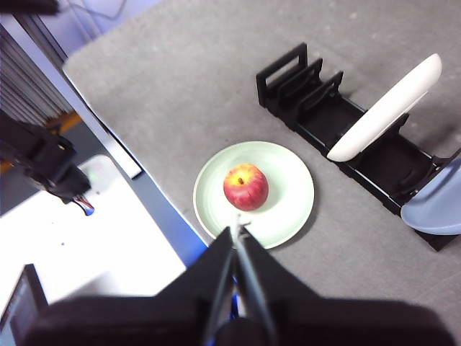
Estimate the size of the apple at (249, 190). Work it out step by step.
True size: about 7.4 cm
Edge pixels: (229, 170), (262, 203)
Apparent size = sqrt((262 - 229)^2 + (203 - 170)^2) = 47 px
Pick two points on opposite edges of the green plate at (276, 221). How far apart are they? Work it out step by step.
True size: about 19.8 cm
Edge pixels: (196, 180), (312, 204)
Apparent size = sqrt((312 - 196)^2 + (204 - 180)^2) = 118 px
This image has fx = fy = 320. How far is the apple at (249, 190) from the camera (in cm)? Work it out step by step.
Distance from the camera = focal length * true size / apparent size = 320 * 7.4 / 47 = 50.4 cm
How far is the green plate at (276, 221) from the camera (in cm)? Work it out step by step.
Distance from the camera = focal length * true size / apparent size = 320 * 19.8 / 118 = 53.7 cm
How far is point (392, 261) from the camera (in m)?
0.475
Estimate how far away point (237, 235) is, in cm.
11.8
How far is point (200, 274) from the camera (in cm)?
8.9
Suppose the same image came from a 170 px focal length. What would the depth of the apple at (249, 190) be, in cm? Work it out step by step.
Distance from the camera = focal length * true size / apparent size = 170 * 7.4 / 47 = 26.8 cm
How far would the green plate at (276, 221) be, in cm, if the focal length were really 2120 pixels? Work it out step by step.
Distance from the camera = focal length * true size / apparent size = 2120 * 19.8 / 118 = 355.7 cm
